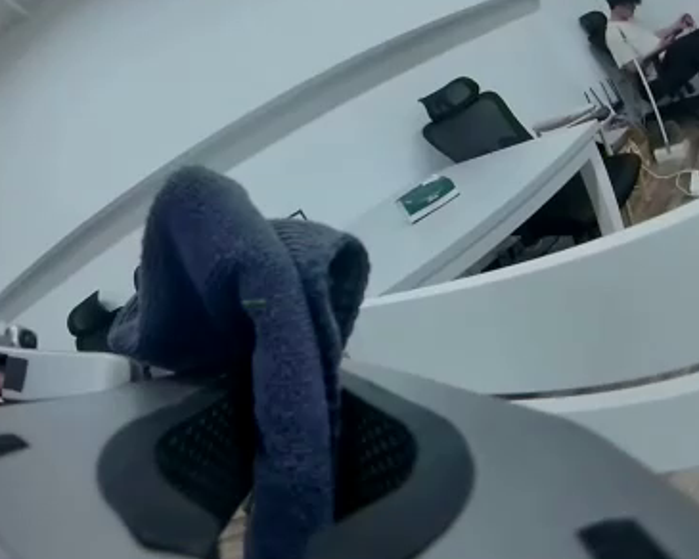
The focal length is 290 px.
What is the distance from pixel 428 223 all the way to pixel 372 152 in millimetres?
843

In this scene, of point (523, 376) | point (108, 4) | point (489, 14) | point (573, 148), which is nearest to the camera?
point (523, 376)

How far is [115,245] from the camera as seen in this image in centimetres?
118.2

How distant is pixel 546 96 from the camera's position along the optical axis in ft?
4.90

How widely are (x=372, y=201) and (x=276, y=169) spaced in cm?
50.2

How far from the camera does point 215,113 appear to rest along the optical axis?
1.05m

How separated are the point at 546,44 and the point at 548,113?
1.763 ft

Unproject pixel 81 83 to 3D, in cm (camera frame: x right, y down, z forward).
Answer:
(-131.4, -91.8, 84.7)

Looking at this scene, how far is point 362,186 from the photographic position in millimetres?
1388

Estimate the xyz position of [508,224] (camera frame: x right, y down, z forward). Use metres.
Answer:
(0.299, -0.092, 0.513)

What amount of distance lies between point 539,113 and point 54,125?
9.141 feet

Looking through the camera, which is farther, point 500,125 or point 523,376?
point 500,125

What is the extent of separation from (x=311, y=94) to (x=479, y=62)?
105.0cm

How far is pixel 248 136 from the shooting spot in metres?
1.22

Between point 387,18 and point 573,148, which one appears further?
point 387,18

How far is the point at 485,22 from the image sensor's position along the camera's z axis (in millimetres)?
1319

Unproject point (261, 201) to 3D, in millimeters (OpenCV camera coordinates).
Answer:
(-420, -366, 1307)

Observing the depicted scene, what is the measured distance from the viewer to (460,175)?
3.036 ft

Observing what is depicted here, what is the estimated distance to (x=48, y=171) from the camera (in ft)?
3.02

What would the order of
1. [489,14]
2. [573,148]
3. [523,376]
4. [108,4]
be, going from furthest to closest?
[489,14], [108,4], [573,148], [523,376]

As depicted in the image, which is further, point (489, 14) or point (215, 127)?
point (489, 14)

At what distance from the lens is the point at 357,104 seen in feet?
4.23

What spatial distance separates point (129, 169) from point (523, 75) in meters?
2.31
